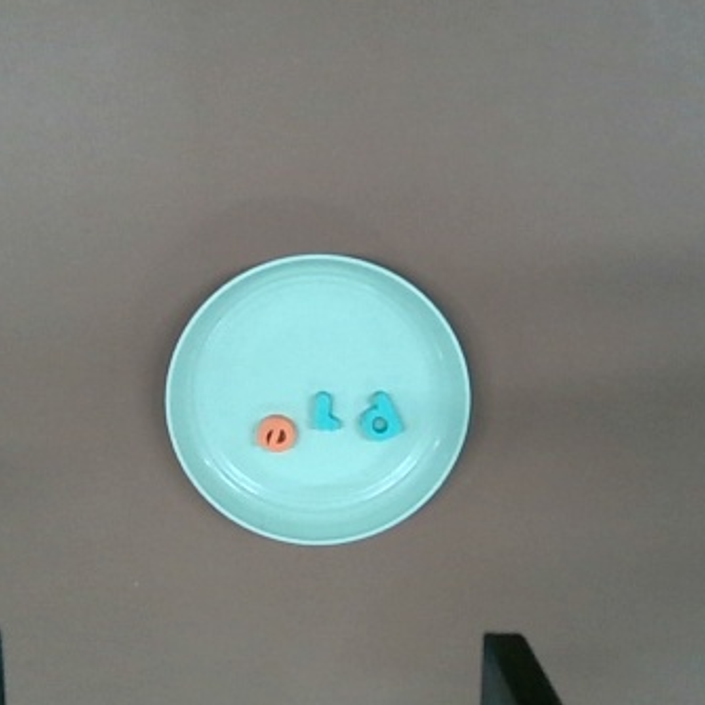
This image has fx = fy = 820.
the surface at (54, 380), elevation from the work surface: 0.0 inches.
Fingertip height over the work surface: 15.2 inches.
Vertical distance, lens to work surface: 20.9 inches.
